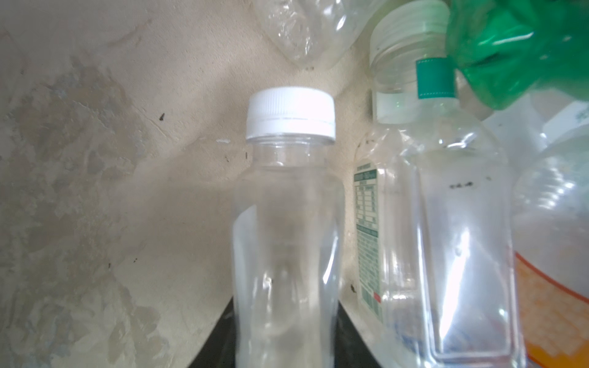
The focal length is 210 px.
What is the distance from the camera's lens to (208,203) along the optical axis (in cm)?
14.3

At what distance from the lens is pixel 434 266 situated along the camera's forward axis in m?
0.085

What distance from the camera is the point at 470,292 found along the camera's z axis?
0.275 ft

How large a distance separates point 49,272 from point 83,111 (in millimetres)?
108

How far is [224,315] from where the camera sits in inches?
2.95

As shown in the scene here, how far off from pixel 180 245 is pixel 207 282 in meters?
0.031

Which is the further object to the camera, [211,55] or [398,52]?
[211,55]

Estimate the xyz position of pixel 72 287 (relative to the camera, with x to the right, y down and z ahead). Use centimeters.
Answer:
(-14.7, 7.2, 14.4)

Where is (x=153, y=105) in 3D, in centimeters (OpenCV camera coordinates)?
(-8.7, -4.5, 14.0)

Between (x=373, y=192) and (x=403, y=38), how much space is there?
7.4 centimetres

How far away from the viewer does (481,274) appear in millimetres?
84

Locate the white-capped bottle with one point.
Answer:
(288, 223)

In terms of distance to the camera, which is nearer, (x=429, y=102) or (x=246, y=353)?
(x=246, y=353)

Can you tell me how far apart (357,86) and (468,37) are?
0.211ft

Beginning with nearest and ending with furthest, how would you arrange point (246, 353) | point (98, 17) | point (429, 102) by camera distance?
1. point (246, 353)
2. point (429, 102)
3. point (98, 17)

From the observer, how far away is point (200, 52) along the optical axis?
5.47 inches

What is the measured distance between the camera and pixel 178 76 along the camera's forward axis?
140 millimetres

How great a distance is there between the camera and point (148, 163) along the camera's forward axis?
141 millimetres
